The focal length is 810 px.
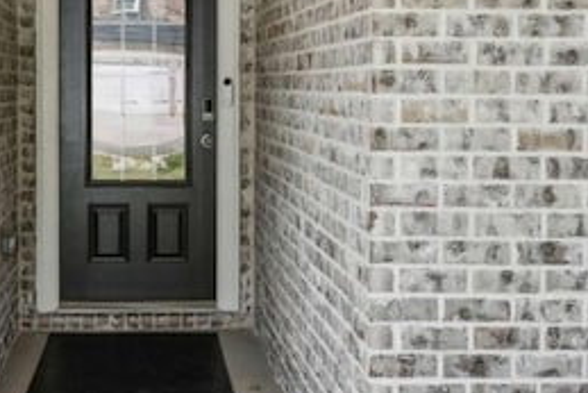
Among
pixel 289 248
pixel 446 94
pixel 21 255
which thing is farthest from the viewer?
pixel 21 255

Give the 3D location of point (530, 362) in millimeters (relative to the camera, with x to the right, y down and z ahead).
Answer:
(658, 463, 2555)

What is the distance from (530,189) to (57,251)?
9.26 ft

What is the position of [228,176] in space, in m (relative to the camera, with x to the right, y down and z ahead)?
(-0.38, -0.12, 4.57)

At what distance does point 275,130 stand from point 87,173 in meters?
1.22

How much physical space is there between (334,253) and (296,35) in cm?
104

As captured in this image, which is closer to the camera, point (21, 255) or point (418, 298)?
point (418, 298)

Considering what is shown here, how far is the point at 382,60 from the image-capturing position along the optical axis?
7.68 feet

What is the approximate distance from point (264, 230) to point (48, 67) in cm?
148

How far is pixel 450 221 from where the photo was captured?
2.44 metres

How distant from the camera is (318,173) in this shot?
3034 millimetres

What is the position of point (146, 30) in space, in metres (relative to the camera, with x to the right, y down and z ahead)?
(-0.83, -0.93, 4.43)

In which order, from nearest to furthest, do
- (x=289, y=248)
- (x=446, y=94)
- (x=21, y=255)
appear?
1. (x=446, y=94)
2. (x=289, y=248)
3. (x=21, y=255)

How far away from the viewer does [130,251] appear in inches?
180

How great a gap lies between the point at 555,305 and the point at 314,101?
3.55 feet

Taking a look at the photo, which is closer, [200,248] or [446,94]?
[446,94]

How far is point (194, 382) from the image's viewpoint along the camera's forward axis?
384 cm

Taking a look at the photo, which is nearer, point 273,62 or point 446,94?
point 446,94

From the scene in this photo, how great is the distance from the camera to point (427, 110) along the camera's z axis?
2.39m

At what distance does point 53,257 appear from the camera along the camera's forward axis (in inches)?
175

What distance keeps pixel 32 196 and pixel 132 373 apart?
1.16 meters

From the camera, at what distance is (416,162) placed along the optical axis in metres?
2.40

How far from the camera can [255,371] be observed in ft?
13.3
